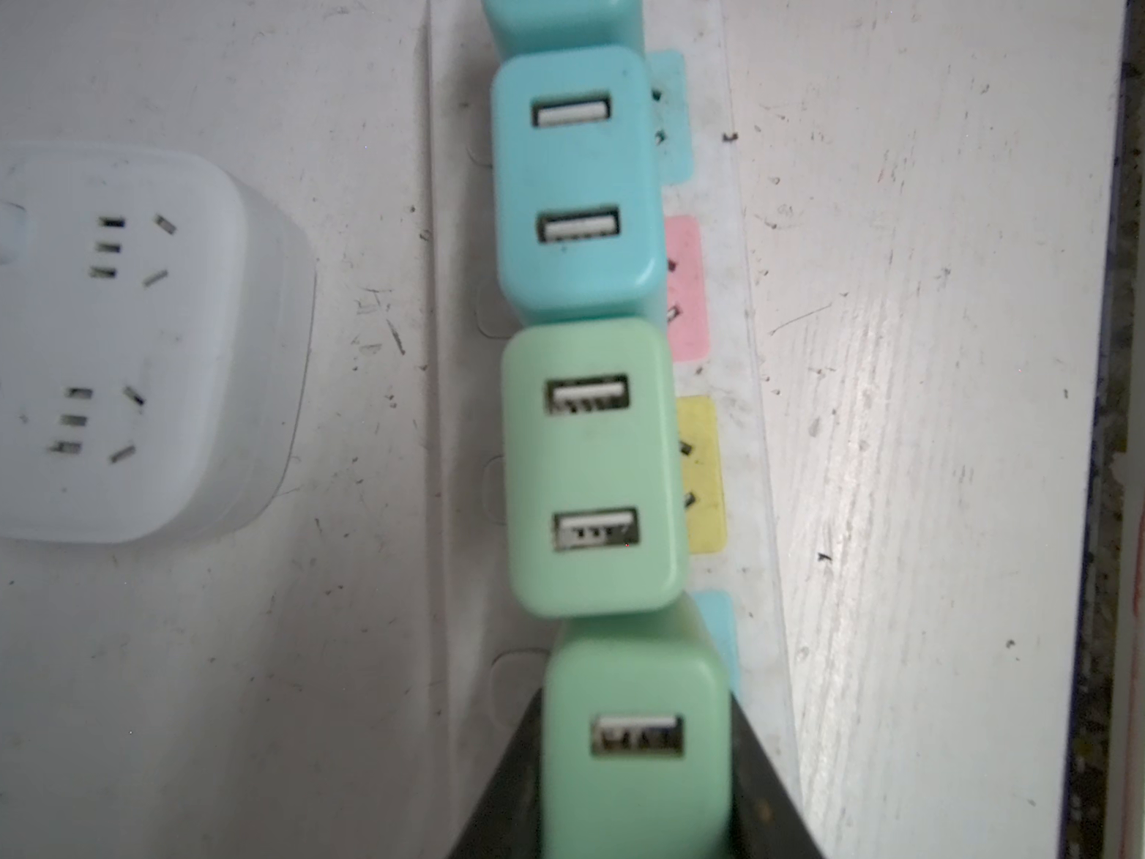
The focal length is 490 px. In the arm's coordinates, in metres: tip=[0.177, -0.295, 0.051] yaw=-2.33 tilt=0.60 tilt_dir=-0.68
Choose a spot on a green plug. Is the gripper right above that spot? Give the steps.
Green plug: pixel (635, 731)
Spot straight below the gripper: (627, 714)
Offset right in the picture ≈ 0.002 m
Offset up in the picture ≈ 0.009 m (as if seen from straight overhead; perspective puts the point's pixel below the landing spot)
Picture right, in the arm's axes = (cos(yaw), sin(yaw)) = (cos(-2.33), sin(-2.33)) = (-0.688, -0.725)
Picture up, in the arm's axes = (-sin(yaw), cos(yaw)) = (0.725, -0.688)
Move = offset right × picture right + offset up × picture up = 0.002 × (-0.688, -0.725) + 0.009 × (0.725, -0.688) = (0.005, -0.008) m
Target = tip + move = (0.177, -0.295) + (0.005, -0.008) = (0.182, -0.303) m
Length of the move = √(0.005² + (-0.008)²) = 0.009 m
Lined up (within 0.02 m)? 0.009 < 0.02, so yes
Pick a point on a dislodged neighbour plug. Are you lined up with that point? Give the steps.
Dislodged neighbour plug: pixel (589, 465)
Spot straight below the gripper: (627, 714)
Offset right in the picture ≈ -0.005 m
Offset up in the picture ≈ 0.043 m
Picture right, in the arm's axes = (cos(yaw), sin(yaw)) = (cos(-2.33), sin(-2.33)) = (-0.688, -0.725)
Picture up, in the arm's axes = (-sin(yaw), cos(yaw)) = (0.725, -0.688)
Move = offset right × picture right + offset up × picture up = -0.005 × (-0.688, -0.725) + 0.043 × (0.725, -0.688) = (0.035, -0.026) m
Target = tip + move = (0.177, -0.295) + (0.035, -0.026) = (0.212, -0.321) m
Length of the move = √(0.035² + (-0.026)²) = 0.044 m
Lined up (within 0.02 m)? 0.044 ≥ 0.02, so no
